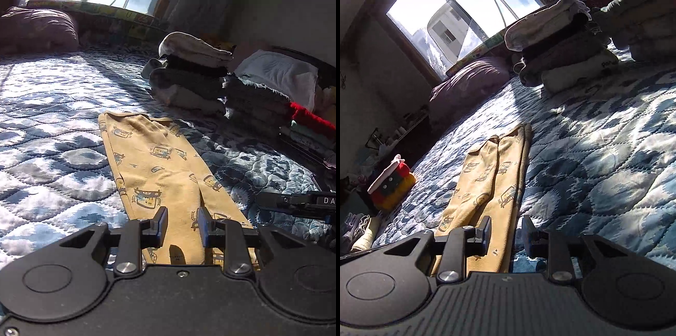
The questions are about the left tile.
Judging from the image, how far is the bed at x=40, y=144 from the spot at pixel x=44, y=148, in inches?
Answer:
0.5 in.
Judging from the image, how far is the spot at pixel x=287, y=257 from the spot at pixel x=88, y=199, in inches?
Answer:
7.1 in.
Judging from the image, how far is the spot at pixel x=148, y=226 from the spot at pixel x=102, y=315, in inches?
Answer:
2.7 in.
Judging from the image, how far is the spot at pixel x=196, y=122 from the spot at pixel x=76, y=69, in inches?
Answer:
20.4 in.
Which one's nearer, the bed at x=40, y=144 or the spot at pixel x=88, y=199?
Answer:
The spot at pixel x=88, y=199.
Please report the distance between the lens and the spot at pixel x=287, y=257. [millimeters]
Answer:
57 mm.
